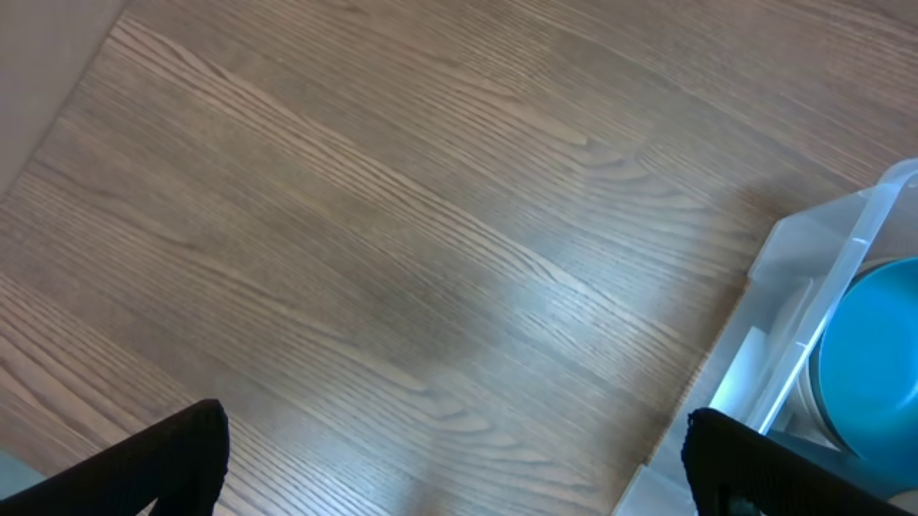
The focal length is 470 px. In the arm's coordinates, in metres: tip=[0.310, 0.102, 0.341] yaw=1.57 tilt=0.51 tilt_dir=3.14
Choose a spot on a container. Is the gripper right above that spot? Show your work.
Container: at (855, 230)
Going straight down, the gripper lands at: (458, 315)
Gap right in the image ≈ 0.270 m
Gap up in the image ≈ 0.070 m
Image right, in the arm's axes = (cos(yaw), sin(yaw)) = (cos(1.57), sin(1.57)) = (0.001, 1.000)
Image up, in the arm's axes = (-sin(yaw), cos(yaw)) = (-1.000, 0.001)
Move = gap right * image right + gap up * image up = 0.270 * (0.001, 1.000) + 0.070 * (-1.000, 0.001) = (-0.070, 0.270) m
Target = tip + move = (0.310, 0.102) + (-0.070, 0.270) = (0.240, 0.372) m
Distance to move = sqrt((-0.070)^2 + 0.270^2) = 0.279 m
Lined up (within 0.02 m)? 0.279 >= 0.02, so no
